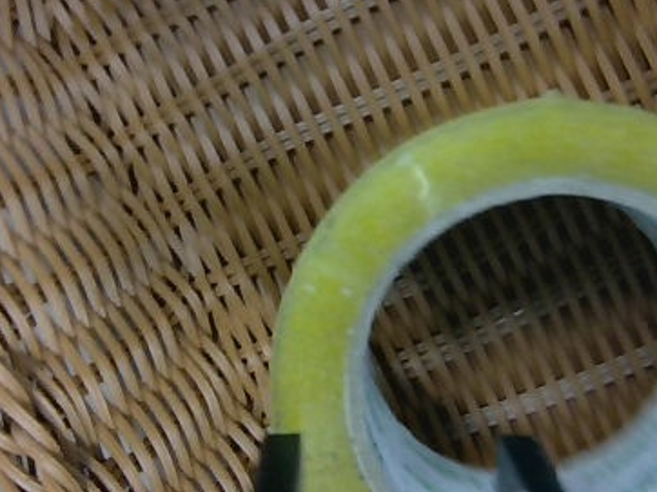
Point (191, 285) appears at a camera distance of 233 mm.
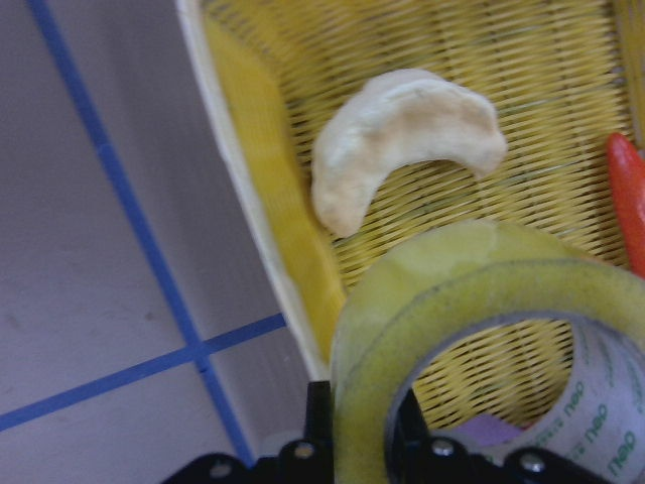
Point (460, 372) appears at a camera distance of 321 mm.
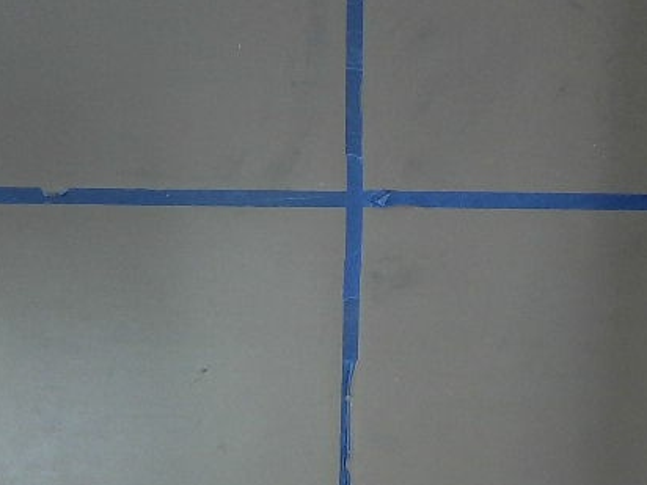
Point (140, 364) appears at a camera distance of 463 mm.
